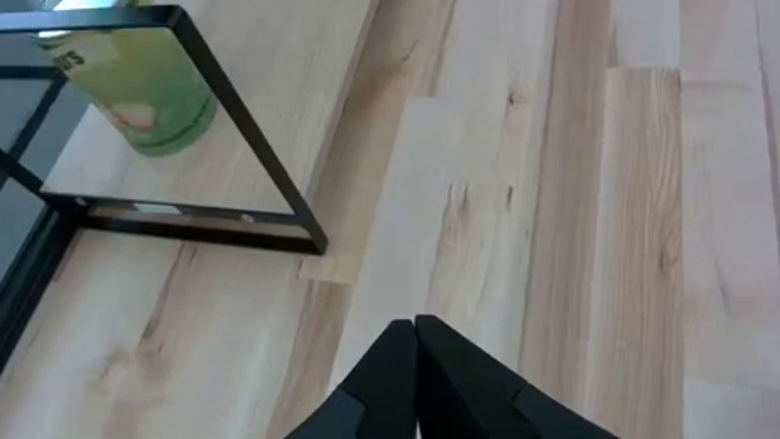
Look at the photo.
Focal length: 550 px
Question: After going 47 centimetres forward, am I still short of the green-and-orange can at pixel 130,68?
Answer: no

Question: Quick one: in the hand's frame, is the green-and-orange can at pixel 130,68 up or down from the tool line, and how far?
Answer: up 4.5 centimetres

Question: does the gripper need to shift left to line up with the green-and-orange can at pixel 130,68
Answer: yes

